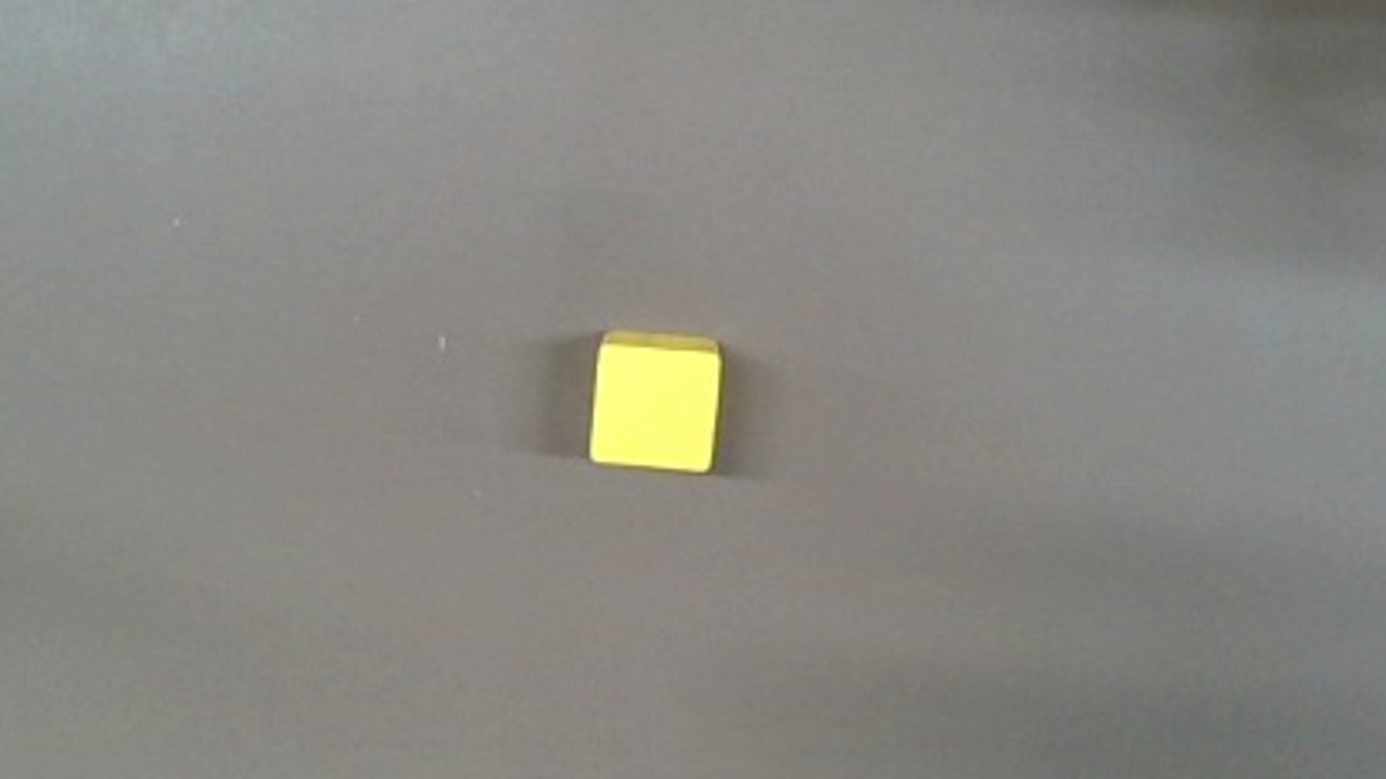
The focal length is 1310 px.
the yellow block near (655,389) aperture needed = 5 cm.
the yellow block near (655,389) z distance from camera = 53 cm.
